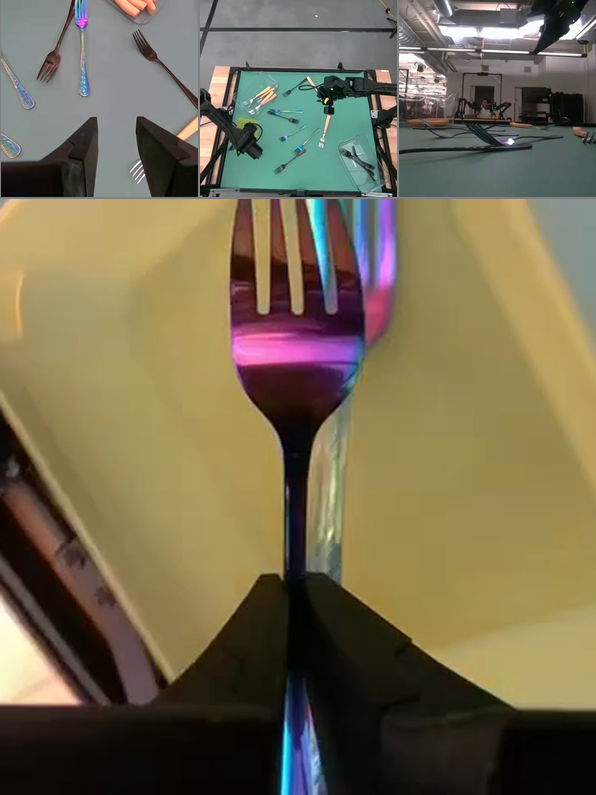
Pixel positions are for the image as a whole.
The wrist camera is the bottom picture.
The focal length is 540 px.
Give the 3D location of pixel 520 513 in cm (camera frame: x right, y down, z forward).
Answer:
(6.8, 0.5, 17.3)

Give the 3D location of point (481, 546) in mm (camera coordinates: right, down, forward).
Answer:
(59, 16, 181)

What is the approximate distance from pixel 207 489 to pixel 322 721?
12.7 centimetres

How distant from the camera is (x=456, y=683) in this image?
66 millimetres

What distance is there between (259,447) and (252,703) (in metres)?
0.141

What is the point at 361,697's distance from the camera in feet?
0.216

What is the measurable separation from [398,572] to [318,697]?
0.112 metres

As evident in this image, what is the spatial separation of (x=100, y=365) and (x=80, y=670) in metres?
0.139

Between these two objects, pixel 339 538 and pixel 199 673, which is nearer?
pixel 199 673

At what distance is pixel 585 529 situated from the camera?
0.554ft

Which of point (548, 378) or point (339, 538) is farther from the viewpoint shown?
point (339, 538)

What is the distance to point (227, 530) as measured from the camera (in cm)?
20.1

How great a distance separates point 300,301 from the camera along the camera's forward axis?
9.2 cm

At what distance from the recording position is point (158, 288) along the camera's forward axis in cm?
18.4

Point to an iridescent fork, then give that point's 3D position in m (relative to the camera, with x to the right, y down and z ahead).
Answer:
(297,350), at (0.000, -0.025, 0.093)

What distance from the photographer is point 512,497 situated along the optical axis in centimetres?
17.3

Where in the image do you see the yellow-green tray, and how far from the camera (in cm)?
(500, 514), 17.5 cm

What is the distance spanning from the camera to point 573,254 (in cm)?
15.0

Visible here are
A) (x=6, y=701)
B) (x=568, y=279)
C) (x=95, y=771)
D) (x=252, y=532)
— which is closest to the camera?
(x=95, y=771)
